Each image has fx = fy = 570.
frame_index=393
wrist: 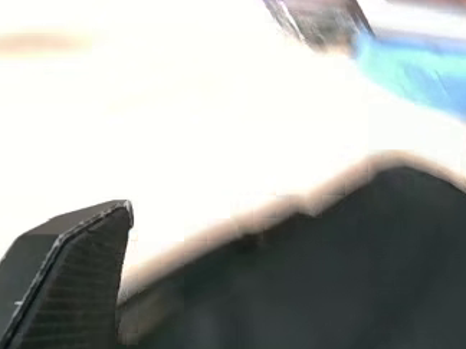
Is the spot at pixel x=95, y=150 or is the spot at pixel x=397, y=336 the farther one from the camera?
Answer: the spot at pixel x=95, y=150
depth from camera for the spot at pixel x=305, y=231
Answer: 31.7 centimetres
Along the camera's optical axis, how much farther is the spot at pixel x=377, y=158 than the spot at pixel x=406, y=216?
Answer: 9.1 centimetres
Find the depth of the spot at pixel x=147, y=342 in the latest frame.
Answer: 25.7 centimetres
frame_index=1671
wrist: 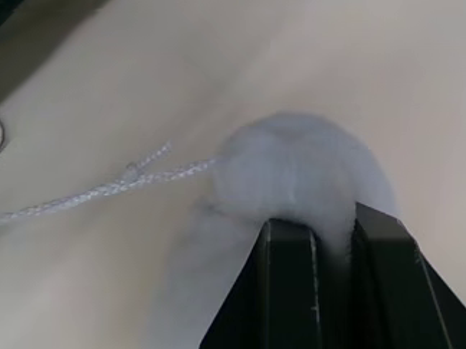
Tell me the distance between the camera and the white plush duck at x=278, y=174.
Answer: 8.9 centimetres
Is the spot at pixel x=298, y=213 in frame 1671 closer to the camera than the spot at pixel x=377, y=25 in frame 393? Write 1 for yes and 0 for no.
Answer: 1
